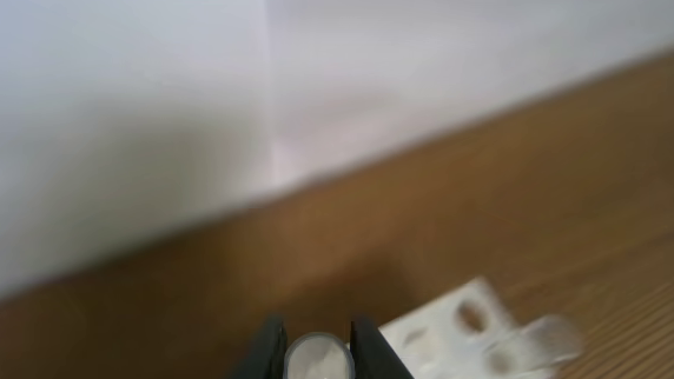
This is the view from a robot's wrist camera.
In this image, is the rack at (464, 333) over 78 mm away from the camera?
yep
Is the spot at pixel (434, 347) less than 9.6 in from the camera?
yep
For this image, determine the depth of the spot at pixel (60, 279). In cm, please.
27.6 cm
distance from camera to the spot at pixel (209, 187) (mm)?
285 mm
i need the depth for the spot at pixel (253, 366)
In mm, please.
69 mm
